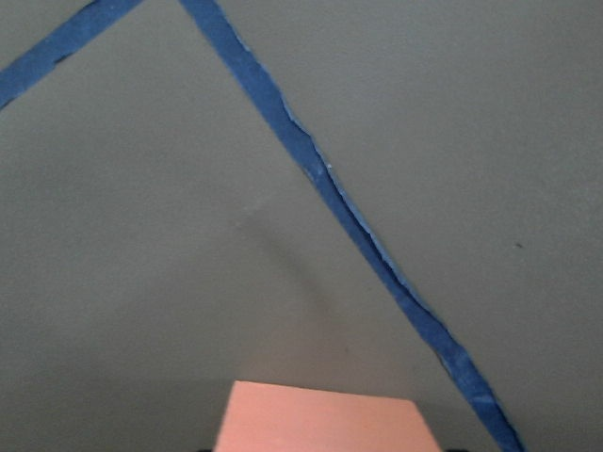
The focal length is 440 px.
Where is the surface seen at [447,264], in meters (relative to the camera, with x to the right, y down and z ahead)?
(0.049, 0.012, 0.148)

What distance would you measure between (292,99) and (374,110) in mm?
27

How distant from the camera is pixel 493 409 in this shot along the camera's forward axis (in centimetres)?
15.1

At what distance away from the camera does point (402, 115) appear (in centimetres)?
14.5

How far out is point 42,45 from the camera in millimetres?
143

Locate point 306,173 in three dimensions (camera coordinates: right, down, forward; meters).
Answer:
(0.002, -0.018, 0.146)

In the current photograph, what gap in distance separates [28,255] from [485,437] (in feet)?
0.55

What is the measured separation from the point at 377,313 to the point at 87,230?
0.334 feet

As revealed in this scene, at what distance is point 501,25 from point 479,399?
0.13m

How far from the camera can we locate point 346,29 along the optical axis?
143mm

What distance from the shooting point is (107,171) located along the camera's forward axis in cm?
14.6

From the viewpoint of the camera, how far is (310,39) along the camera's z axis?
14.3 centimetres

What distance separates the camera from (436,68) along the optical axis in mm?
144

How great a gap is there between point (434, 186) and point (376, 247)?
0.03 meters

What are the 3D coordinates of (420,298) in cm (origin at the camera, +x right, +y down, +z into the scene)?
(4.0, 2.3, 14.8)

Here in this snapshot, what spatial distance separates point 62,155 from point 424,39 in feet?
0.41

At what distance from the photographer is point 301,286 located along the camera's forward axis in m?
0.15

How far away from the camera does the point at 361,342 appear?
0.15 m
